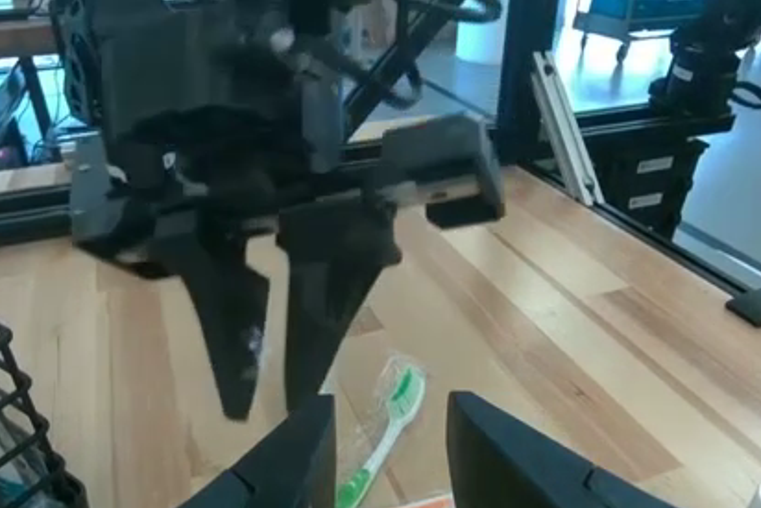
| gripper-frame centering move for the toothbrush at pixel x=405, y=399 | right: 2.3 centimetres, down: 10.2 centimetres |
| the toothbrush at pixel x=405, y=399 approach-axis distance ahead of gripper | 18.8 centimetres |
